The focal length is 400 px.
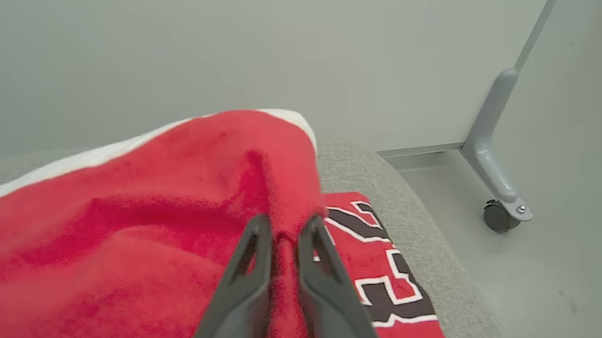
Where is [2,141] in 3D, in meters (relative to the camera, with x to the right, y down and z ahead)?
(-0.451, -0.043, 0.568)

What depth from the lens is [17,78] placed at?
1.688ft

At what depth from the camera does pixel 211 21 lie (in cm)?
54.4

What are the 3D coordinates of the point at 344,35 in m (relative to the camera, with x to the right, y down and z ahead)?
(0.065, -0.200, 0.617)

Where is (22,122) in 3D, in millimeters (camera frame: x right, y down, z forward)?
(-410, -69, 559)

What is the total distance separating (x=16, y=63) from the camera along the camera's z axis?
502mm

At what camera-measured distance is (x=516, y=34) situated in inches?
28.00

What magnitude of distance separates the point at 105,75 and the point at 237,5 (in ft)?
0.686

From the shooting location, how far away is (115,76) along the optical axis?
1.823 ft

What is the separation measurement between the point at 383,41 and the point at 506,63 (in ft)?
0.853

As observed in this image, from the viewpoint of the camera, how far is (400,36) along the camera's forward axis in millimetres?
648

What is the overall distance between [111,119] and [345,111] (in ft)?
1.277

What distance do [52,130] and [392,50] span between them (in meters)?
0.544

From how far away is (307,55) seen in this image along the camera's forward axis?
0.622m

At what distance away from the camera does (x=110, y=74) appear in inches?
21.70

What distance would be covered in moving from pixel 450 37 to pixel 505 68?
15.4cm

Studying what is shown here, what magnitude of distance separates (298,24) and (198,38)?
0.471 ft

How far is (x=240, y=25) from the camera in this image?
56.2cm
